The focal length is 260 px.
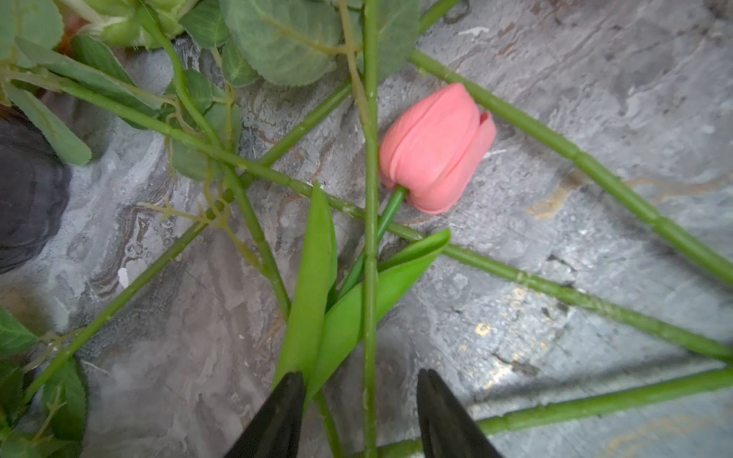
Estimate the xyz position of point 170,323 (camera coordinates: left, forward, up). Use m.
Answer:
(0.099, 0.135, -0.044)

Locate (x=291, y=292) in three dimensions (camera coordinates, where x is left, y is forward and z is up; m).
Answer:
(0.033, 0.123, -0.027)

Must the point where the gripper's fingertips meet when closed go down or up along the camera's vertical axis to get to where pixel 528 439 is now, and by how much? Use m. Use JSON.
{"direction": "down", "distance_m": 0.026}

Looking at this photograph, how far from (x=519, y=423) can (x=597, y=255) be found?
6.9 cm

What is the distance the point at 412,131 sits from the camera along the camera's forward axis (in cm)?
8.7

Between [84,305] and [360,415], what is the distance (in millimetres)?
164

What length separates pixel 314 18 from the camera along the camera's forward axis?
9.0cm

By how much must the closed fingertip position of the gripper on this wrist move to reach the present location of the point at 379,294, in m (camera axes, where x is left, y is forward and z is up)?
(-0.007, 0.005, 0.028)

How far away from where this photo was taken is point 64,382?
0.464ft

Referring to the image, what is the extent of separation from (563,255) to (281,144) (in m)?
0.132

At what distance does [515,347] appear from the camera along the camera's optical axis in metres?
0.105

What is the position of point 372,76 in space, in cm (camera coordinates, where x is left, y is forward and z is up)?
(-0.4, 9.4, 5.4)

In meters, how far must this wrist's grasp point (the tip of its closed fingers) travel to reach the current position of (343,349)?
0.011

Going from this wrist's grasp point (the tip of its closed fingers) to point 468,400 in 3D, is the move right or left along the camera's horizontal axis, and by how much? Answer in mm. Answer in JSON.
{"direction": "right", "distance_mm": 45}

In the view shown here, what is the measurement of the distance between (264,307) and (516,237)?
0.388 ft

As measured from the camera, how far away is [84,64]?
0.384 ft

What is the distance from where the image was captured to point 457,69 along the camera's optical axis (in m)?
0.115

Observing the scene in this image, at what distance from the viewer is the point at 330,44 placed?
9.3cm

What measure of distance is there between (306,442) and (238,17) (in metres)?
0.161

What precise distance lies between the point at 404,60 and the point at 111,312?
0.186 metres

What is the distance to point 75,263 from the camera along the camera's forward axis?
14.8 cm

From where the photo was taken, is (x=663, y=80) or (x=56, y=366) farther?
(x=56, y=366)

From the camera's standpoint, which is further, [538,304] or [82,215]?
[82,215]

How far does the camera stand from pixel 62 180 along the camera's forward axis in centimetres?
14.8
